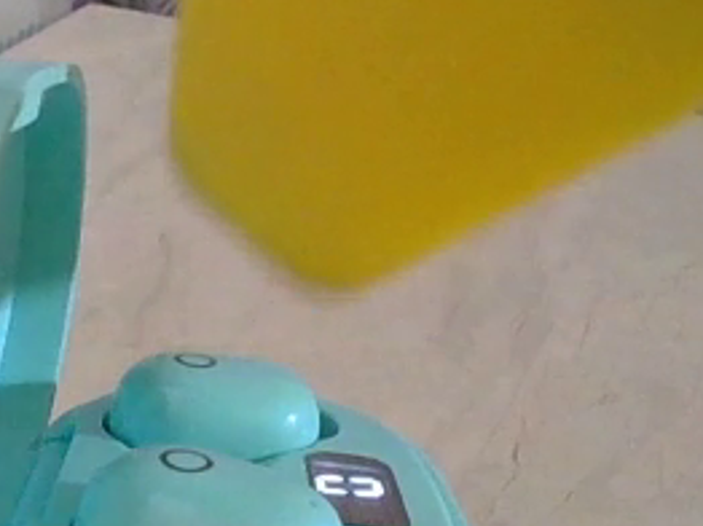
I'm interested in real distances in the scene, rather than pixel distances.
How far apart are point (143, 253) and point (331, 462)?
0.436 m

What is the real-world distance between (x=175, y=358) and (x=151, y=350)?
361mm

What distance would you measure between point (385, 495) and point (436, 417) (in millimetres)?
335

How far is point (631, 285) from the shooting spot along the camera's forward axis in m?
0.497

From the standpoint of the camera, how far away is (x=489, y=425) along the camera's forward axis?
420 millimetres

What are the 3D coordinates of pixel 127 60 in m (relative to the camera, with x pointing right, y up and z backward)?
(-0.155, 0.140, -0.716)

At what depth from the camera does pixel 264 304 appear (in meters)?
0.487

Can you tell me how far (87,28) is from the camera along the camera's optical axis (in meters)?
0.765

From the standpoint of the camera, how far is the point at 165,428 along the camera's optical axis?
0.321 ft

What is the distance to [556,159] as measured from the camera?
0.052 meters

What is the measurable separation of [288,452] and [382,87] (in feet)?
0.177

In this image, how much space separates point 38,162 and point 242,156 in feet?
0.154

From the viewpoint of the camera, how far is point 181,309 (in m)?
0.483

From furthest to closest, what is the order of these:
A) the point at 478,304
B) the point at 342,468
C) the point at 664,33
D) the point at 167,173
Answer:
the point at 167,173
the point at 478,304
the point at 342,468
the point at 664,33

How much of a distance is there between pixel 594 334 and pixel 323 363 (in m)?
0.118

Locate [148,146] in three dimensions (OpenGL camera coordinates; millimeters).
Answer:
(-120, 69, -615)

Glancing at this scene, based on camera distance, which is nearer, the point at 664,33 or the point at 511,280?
the point at 664,33

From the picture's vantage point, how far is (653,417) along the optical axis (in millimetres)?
425

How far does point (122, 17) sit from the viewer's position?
782 mm

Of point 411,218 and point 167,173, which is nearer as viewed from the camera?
point 411,218

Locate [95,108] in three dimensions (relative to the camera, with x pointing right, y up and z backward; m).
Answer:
(-0.163, 0.098, -0.658)

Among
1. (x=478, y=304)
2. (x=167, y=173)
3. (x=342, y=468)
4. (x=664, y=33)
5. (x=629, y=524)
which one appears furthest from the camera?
(x=167, y=173)

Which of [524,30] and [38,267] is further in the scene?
[38,267]
